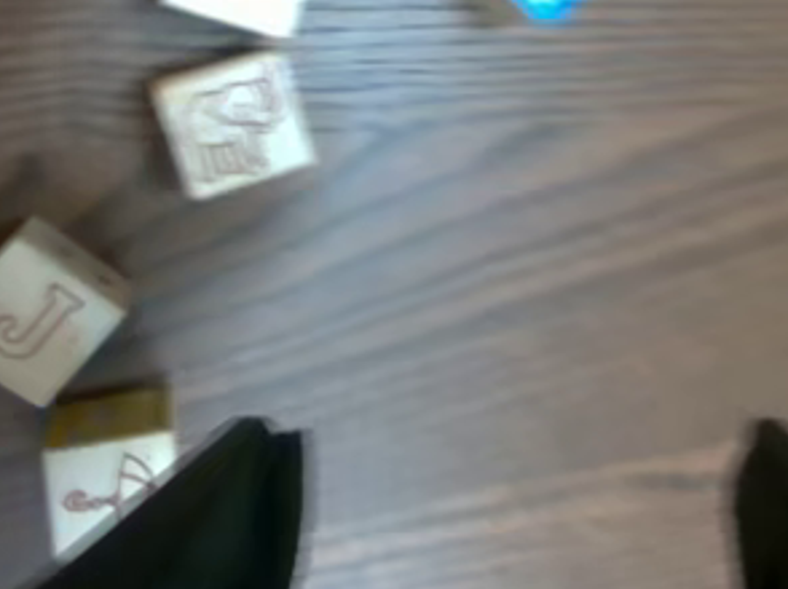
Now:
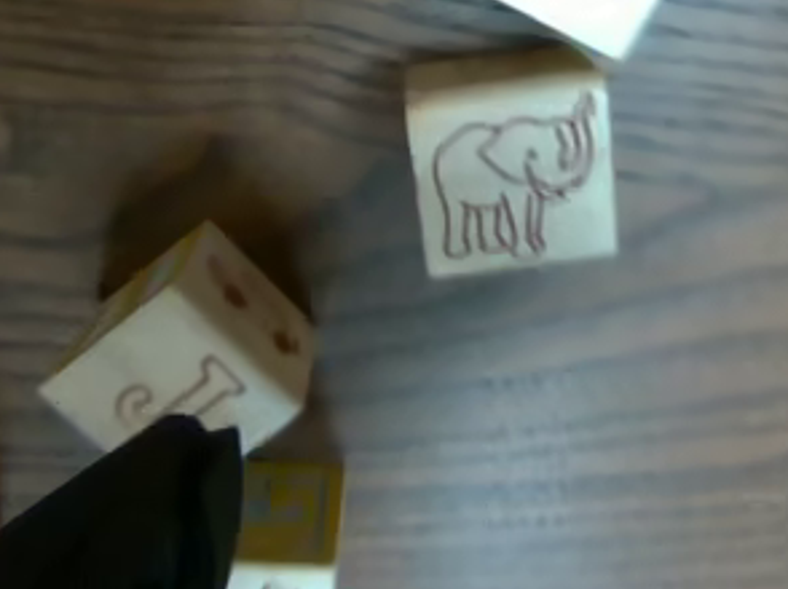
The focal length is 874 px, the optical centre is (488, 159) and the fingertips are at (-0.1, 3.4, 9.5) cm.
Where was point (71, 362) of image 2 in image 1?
out of view
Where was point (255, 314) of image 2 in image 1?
[81, 261]
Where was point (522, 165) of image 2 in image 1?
[240, 112]
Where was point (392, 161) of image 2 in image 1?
[156, 147]
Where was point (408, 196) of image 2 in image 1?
[169, 152]
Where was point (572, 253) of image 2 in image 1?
[287, 164]
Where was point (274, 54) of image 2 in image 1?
[60, 89]
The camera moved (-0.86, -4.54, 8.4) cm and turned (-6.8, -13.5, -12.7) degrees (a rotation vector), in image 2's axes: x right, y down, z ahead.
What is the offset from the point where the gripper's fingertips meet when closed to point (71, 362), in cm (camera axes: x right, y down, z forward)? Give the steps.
Match in image 1: out of view, so can't triangulate
Depth by eye ≈ 13.8 cm
Right of the camera = (x - centre x) · depth / focal length = (71 - 488) · 13.8 / 874 = -6.6 cm
Down from the camera = (y - centre y) · depth / focal length = (362 - 159) · 13.8 / 874 = 3.2 cm
From the fingertips = (right, down, depth) - fingertips = (-6.6, 3.2, 13.8) - (-0.1, 3.4, 9.5) = (-6.5, -0.2, 4.3) cm
Between the fingers? no
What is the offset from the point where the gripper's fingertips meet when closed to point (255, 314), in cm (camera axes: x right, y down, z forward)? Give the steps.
Match in image 1: (81, 261)
Lens distortion: small
Without the rotation = (81, 261) rotated by (6.8, 13.5, 12.7) degrees = (310, 90)
Disparity in y = 90 - 314 = -224 px
Pixels from centre = 90 - 159 = -69 px
Depth = (focal length · move down - pixels from centre · move ahead) / disparity = (874 · (-4.54) - (-69) · 8.4) / (-224) = (-3967.96 - (-579.6)) / (-224) = -3388.36 / (-224) = 15.1 cm
Right of the camera = (x - centre x) · depth / focal length = (255 - 488) · 15.1 / 874 = -4.0 cm
Down from the camera = (y - centre y) · depth / focal length = (314 - 159) · 15.1 / 874 = 2.7 cm
From the fingertips = (right, down, depth) - fingertips = (-4.0, 2.7, 15.1) - (-0.1, 3.4, 9.5) = (-3.9, -0.7, 5.6) cm
Between the fingers? no
